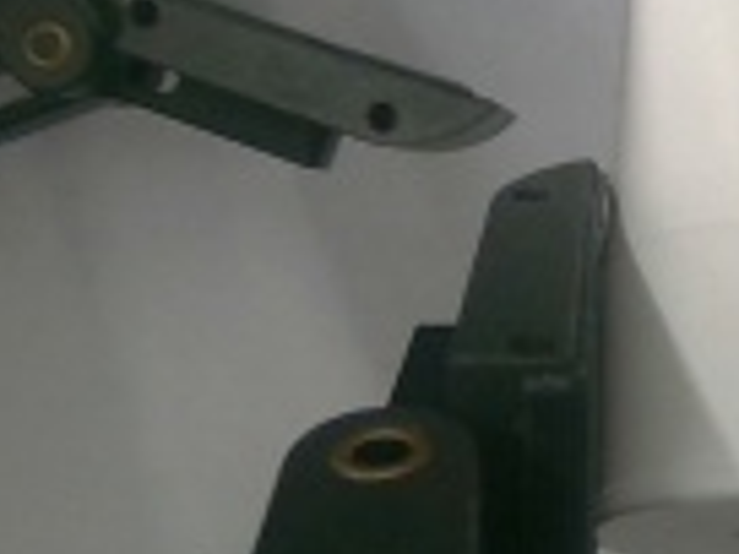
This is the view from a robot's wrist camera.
Prompt: dist the surface at (562, 415) to the spot seen at (736, 111)?
Response: 3.3 centimeters

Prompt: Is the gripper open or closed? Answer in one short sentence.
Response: The gripper is open.

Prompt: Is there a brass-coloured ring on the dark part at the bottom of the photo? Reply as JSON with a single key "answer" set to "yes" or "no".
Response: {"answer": "yes"}

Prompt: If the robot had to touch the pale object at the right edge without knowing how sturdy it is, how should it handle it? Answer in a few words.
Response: Gently, with light pressure.

